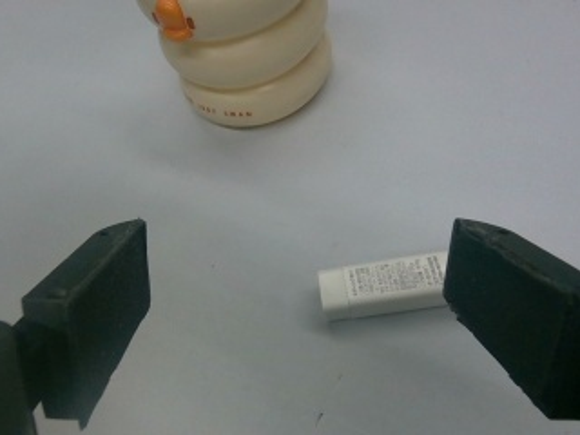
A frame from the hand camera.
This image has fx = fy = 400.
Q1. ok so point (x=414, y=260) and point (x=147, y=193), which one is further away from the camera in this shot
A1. point (x=147, y=193)

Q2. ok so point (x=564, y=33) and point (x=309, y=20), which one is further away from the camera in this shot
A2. point (x=564, y=33)

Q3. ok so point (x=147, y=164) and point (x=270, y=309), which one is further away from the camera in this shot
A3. point (x=147, y=164)

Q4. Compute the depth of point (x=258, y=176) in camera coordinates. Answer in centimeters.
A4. around 23.6cm

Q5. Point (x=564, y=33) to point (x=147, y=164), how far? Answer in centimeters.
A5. around 27.5cm

